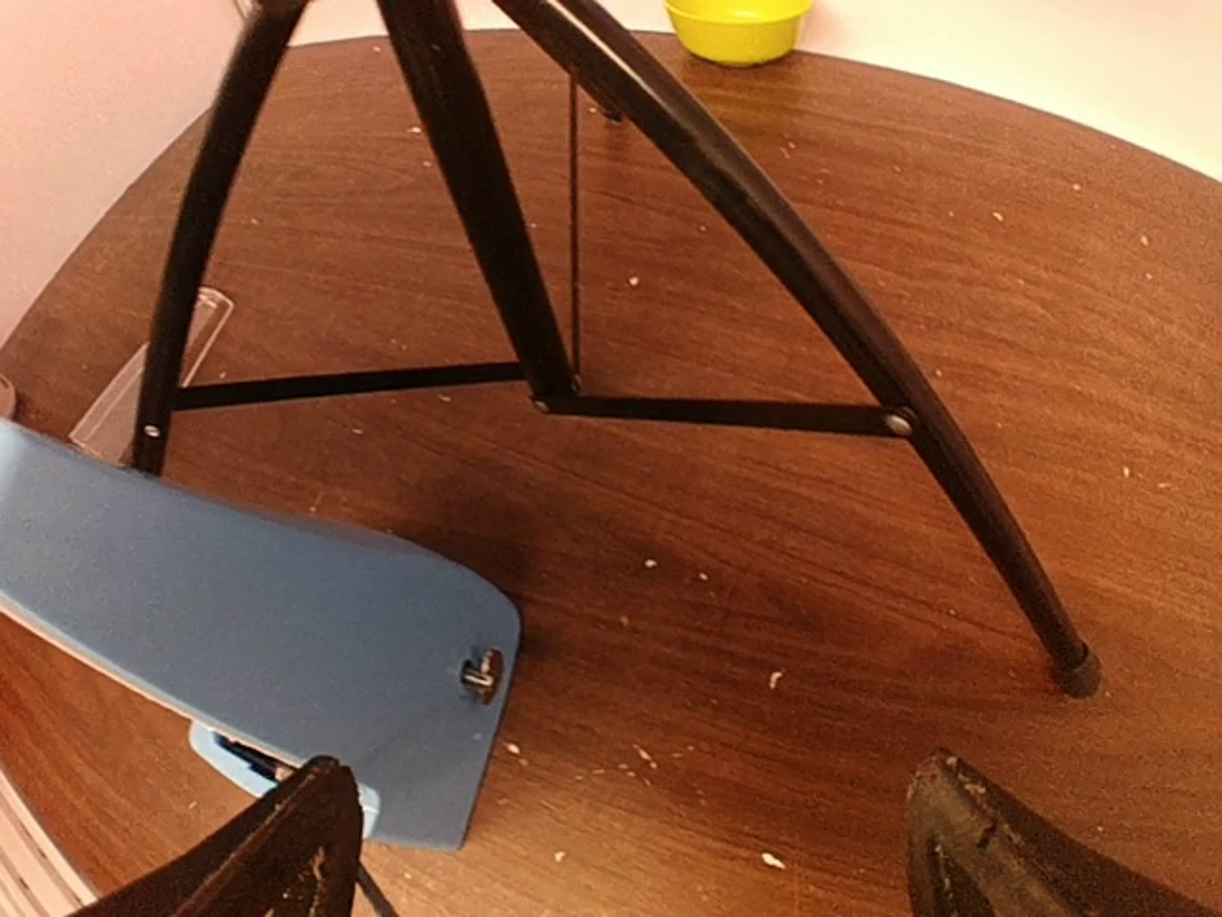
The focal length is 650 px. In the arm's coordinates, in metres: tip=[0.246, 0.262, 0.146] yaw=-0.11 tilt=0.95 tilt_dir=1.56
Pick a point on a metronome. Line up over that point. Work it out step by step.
Metronome: at (249, 612)
Spot straight below the gripper: (683, 797)
Error right in the picture ≈ -0.082 m
Error up in the picture ≈ 0.033 m
Picture right, in the arm's axes = (cos(yaw), sin(yaw)) = (cos(-0.11), sin(-0.11)) = (0.994, -0.110)
Picture up, in the arm's axes = (-sin(yaw), cos(yaw)) = (0.110, 0.994)
Move = error right × picture right + error up × picture up = -0.082 × (0.994, -0.110) + 0.033 × (0.110, 0.994) = (-0.078, 0.042) m
Target = tip + move = (0.246, 0.262) + (-0.078, 0.042) = (0.168, 0.304) m
Distance to move = √((-0.078)² + 0.042²) = 0.089 m
Already lined up (within 0.02 m)? 0.089 ≥ 0.02, so no
